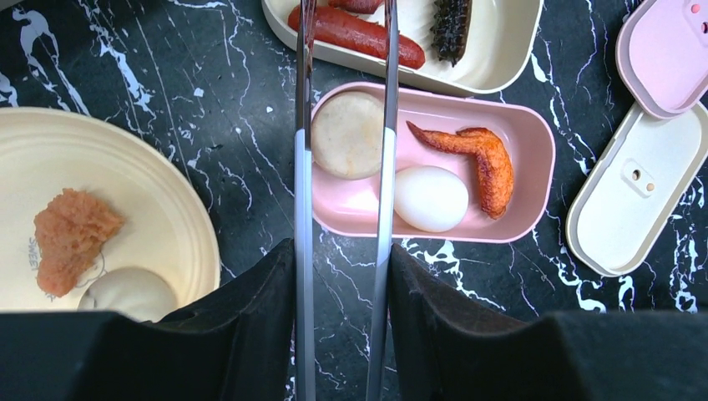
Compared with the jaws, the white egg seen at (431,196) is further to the right in the image.
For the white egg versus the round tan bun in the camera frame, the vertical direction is down.
